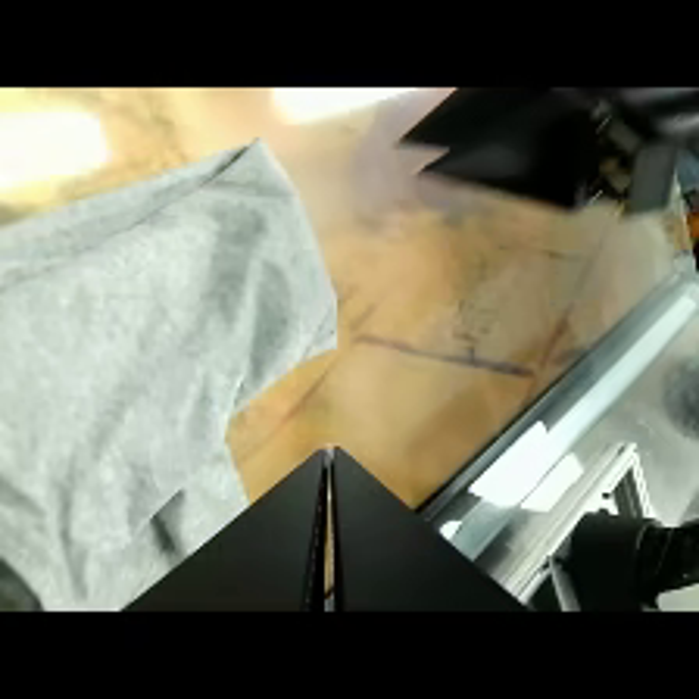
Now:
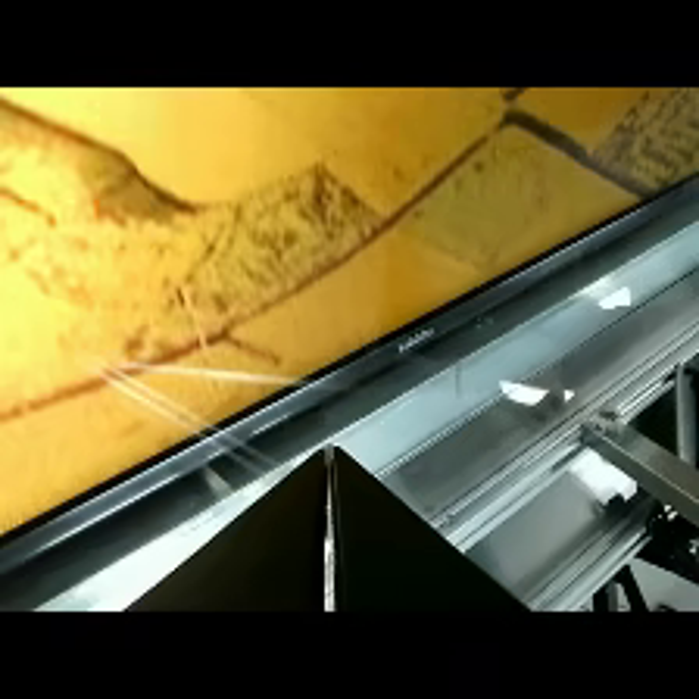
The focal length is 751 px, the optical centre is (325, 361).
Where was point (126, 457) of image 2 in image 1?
out of view
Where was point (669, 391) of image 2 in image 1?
[546, 578]
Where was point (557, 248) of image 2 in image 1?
[437, 494]
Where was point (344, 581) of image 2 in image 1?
on the gripper
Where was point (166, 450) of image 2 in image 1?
out of view
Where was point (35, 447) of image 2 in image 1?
out of view
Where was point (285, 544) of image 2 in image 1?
on the gripper
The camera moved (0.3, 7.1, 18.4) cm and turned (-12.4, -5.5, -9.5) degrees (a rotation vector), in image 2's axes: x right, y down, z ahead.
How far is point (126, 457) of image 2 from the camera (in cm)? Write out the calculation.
Same point in image 1: out of view, so can't triangulate
Depth by eye ≈ 34.2 cm
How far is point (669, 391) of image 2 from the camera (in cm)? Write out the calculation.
Same point in image 1: (546, 578)
Lens distortion: small
With the camera's turn undone = (546, 578) rotated by (12.4, 5.5, 9.5) degrees = (590, 453)
Parallax in x = 590 − 669 = -79 px
Pixels from centre = 590 − 325 = 265 px
Depth = (focal length × move right − pixels from centre × move ahead) ÷ parallax = (751 × 0.3 − 265 × 18.4) ÷ (-79) = (225.3 − 4876) ÷ (-79) = -4650.7 ÷ (-79) = 58.9 cm
